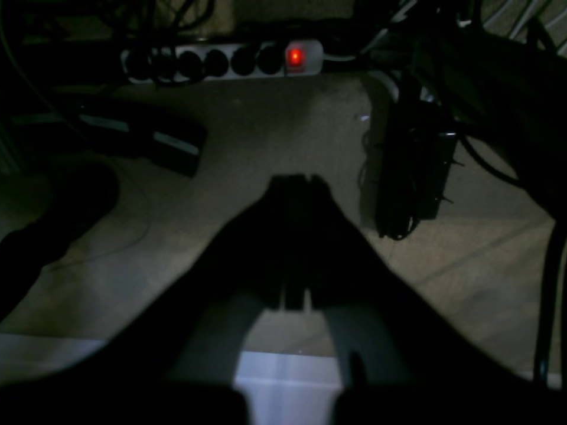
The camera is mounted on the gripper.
**Question:** Which is closer: pixel column 318, row 43, pixel column 438, row 202?
**Answer:** pixel column 318, row 43

**Question:** Which is closer: pixel column 488, row 252, pixel column 50, row 104?
**Answer:** pixel column 50, row 104

**Question:** Which is closer: pixel column 106, row 280, pixel column 276, row 131?
**Answer:** pixel column 276, row 131

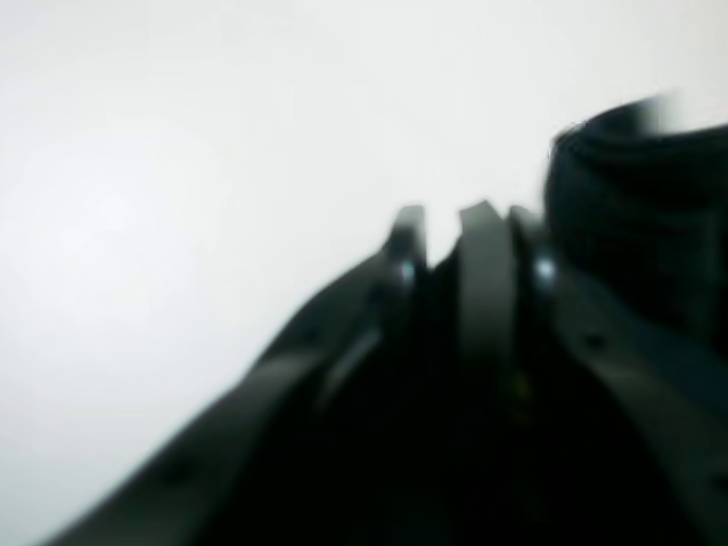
**Question:** Which is closer: pixel column 272, row 254, pixel column 452, row 154?
**Answer:** pixel column 272, row 254

**Question:** Which is closer: pixel column 516, row 54, pixel column 136, row 169?
**Answer:** pixel column 136, row 169

**Question:** Which is closer: pixel column 692, row 51, pixel column 154, row 384?
**Answer:** pixel column 154, row 384

